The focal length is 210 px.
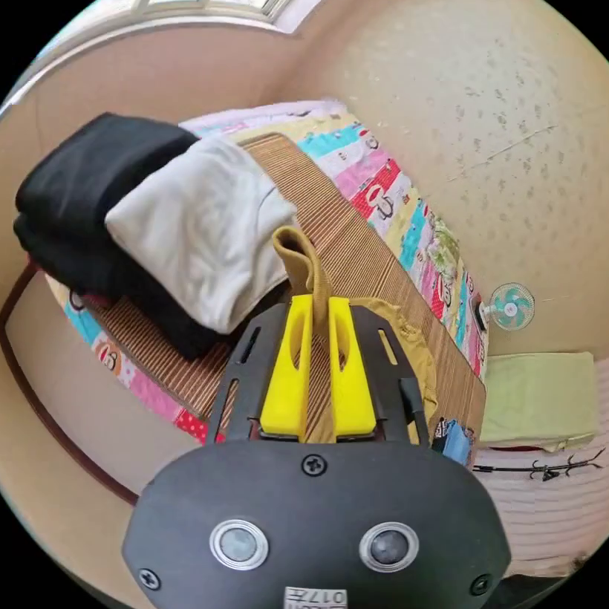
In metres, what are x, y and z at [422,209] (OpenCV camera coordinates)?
(0.834, -0.689, 1.259)

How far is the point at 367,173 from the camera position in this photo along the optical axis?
0.989 m

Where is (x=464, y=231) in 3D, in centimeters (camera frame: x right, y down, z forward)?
(125.5, -58.3, 128.9)

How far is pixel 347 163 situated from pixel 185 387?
1149mm

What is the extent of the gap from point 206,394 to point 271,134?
0.939 metres

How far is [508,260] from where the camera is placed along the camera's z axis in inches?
46.75

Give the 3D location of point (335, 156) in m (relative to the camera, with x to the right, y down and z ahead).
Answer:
(0.138, -0.731, 0.875)

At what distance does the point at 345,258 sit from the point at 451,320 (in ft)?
2.977

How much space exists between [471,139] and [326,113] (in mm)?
957

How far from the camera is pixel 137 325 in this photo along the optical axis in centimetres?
38.4

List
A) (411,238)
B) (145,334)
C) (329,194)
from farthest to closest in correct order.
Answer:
(411,238), (329,194), (145,334)

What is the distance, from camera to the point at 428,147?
101.8cm

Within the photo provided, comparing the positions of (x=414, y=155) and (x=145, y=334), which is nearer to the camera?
(x=145, y=334)

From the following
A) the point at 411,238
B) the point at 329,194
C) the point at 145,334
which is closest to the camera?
the point at 145,334

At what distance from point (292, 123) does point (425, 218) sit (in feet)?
3.507

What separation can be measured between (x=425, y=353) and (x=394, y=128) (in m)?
1.458

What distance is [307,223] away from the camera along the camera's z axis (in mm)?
689

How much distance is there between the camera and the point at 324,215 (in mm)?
740

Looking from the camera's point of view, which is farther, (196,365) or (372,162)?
(372,162)

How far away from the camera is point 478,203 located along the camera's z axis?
1074 mm

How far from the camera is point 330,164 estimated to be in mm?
837

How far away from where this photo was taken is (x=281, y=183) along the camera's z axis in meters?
0.659

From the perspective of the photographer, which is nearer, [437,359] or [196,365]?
[196,365]
